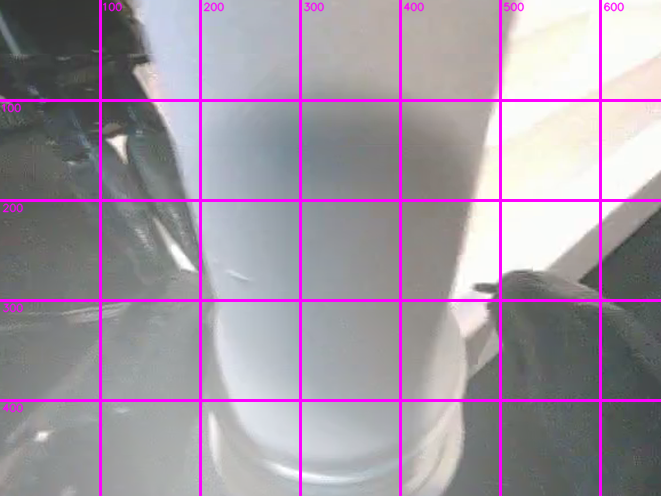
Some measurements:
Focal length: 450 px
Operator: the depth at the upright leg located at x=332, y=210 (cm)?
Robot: 4.7 centimetres
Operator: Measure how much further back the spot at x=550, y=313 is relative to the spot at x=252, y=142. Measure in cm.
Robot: 3.4 centimetres
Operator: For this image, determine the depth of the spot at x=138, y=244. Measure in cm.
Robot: 15.2 centimetres
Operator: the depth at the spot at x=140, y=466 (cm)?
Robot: 6.4 centimetres
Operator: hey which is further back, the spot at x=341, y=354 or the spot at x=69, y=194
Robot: the spot at x=69, y=194
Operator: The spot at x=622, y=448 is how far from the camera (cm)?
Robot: 6.3 centimetres
